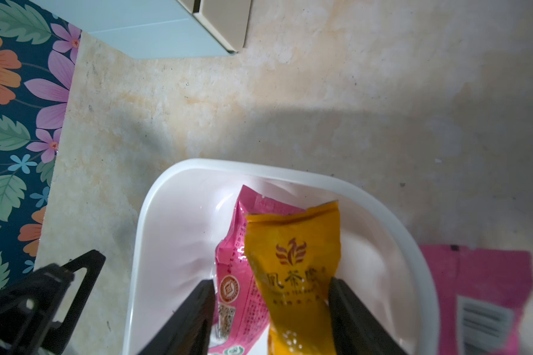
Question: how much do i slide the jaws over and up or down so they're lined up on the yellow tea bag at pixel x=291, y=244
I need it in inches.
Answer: right 0.6 in; up 0.7 in

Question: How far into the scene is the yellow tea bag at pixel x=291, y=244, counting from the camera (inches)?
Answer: 3.8 in

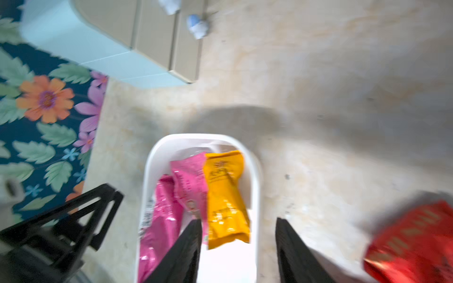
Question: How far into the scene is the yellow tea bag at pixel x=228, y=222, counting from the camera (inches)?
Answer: 6.9 in

